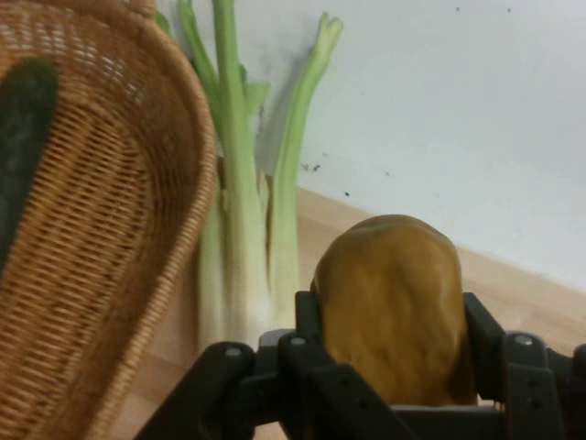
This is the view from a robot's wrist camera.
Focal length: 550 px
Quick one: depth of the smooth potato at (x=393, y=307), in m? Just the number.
0.156

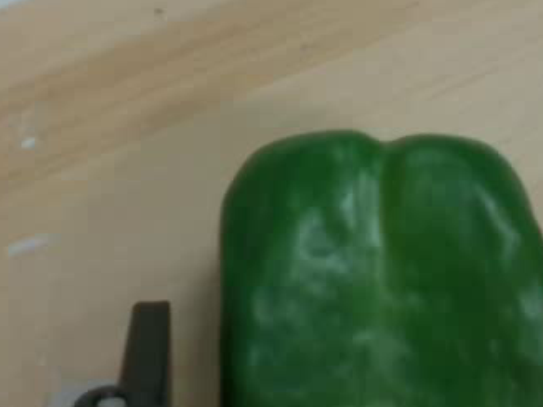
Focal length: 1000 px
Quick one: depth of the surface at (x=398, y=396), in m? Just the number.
0.169

